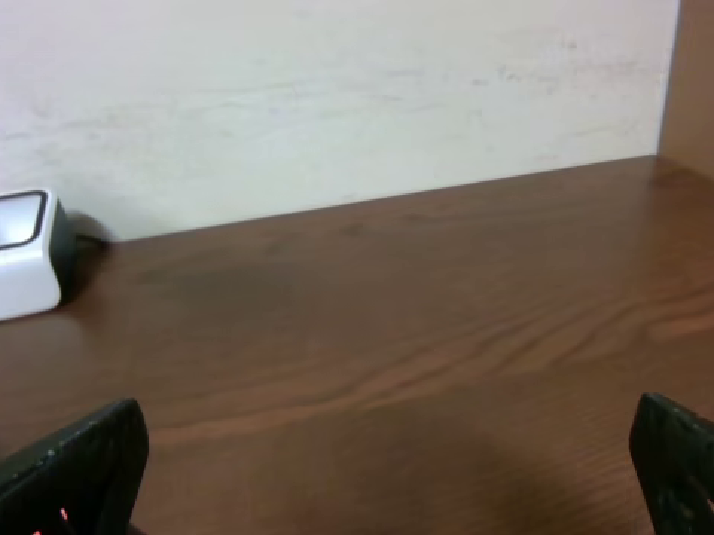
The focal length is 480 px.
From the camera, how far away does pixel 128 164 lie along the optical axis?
0.540 meters

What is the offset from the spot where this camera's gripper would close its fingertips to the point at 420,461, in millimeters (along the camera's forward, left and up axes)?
(185, -32, -79)

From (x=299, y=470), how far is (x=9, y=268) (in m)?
0.335

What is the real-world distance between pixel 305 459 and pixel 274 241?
0.298 m

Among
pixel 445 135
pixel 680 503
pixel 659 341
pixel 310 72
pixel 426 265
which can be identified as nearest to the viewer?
pixel 680 503

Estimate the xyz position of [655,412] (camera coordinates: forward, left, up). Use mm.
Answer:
(85, -55, -27)

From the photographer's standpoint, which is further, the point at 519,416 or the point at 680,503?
the point at 519,416

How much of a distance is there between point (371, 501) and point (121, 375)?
22.8 cm

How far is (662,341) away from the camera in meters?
0.335

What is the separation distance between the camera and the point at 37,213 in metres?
0.489

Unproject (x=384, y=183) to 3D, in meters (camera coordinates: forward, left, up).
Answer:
(0.594, -0.035, 0.104)

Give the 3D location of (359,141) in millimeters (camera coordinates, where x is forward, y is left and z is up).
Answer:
(564, -3, 147)

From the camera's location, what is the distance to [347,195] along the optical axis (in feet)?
1.952

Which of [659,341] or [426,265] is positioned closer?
[659,341]

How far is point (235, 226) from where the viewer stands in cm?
59.1

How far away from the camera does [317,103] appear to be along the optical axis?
1.759 feet

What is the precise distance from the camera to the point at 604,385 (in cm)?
30.9

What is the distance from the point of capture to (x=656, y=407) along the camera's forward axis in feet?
0.278

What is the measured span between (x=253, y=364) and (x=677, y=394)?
0.958 feet

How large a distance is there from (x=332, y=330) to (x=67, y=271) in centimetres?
30.1

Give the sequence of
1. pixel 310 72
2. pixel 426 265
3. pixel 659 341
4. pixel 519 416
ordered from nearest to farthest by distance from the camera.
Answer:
1. pixel 519 416
2. pixel 659 341
3. pixel 426 265
4. pixel 310 72

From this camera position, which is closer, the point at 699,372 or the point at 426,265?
the point at 699,372

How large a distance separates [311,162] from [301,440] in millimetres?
352

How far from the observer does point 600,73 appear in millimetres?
564

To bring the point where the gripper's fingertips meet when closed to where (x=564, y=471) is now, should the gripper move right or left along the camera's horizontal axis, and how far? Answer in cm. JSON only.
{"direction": "right", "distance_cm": 11.0}

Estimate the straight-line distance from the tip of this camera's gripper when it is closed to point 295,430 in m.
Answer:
0.232

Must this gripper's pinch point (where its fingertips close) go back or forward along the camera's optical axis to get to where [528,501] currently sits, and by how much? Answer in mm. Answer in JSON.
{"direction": "forward", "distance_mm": 154}
